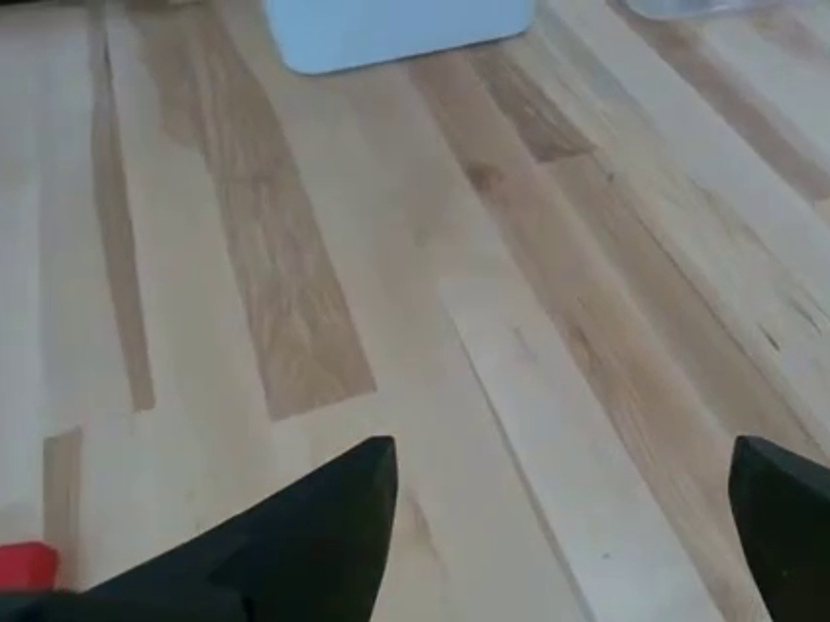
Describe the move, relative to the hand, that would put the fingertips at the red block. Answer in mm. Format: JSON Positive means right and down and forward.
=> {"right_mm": -183, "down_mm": 90, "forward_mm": 84}
